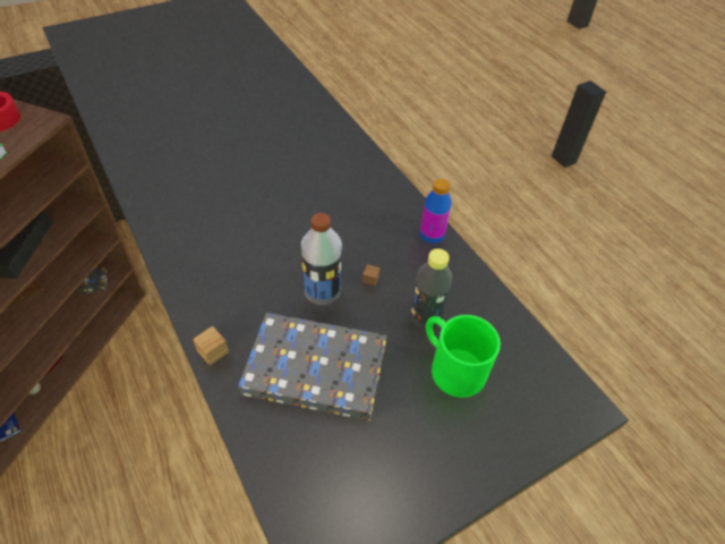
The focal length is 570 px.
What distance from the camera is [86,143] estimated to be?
1.95m

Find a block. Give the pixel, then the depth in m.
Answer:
(211, 345), 0.904 m

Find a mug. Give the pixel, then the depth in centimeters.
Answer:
(466,347), 94.6 centimeters

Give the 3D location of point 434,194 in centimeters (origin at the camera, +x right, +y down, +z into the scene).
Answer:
(13.1, -14.2, 103.5)

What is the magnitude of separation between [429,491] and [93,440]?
4.148ft

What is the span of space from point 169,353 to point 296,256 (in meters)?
1.00

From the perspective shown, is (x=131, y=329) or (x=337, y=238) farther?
(x=131, y=329)

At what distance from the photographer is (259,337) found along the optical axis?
3.051 feet

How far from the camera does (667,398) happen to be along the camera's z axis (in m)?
1.84

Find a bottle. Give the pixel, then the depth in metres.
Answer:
(322, 262), 0.918 metres

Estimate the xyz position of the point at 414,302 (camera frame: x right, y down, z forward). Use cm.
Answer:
(8.7, 5.1, 95.6)

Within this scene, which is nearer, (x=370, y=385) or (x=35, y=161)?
(x=370, y=385)

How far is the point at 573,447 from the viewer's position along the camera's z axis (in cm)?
85.9

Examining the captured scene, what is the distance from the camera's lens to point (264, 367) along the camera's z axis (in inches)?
35.21

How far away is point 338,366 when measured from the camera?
0.90 metres

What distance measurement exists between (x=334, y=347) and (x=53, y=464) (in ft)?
3.89

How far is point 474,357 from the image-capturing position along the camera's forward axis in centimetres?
94.7

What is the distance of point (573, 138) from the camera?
2.44 m

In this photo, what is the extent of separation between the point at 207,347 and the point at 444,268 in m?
0.40
